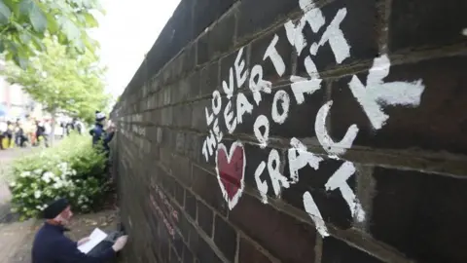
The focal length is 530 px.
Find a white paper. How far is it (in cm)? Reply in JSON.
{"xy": [92, 241], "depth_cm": 459.9}
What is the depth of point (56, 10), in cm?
343.6
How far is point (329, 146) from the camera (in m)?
1.946
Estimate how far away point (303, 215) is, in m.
2.001
